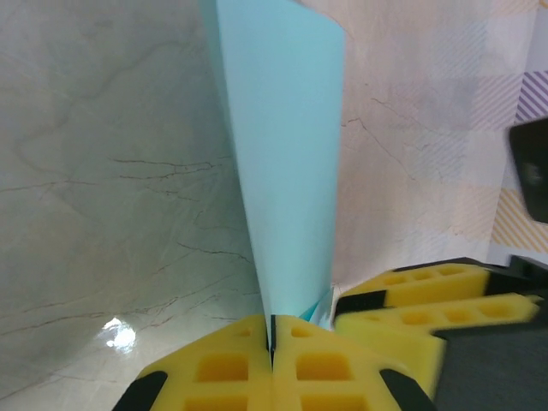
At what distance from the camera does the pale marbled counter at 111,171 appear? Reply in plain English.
8.7 centimetres, roughly.

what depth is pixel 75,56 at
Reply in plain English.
Pixel 75,56 sits about 7.7 centimetres away.

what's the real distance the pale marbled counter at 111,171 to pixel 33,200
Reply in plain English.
Best guess: 1.9 centimetres.

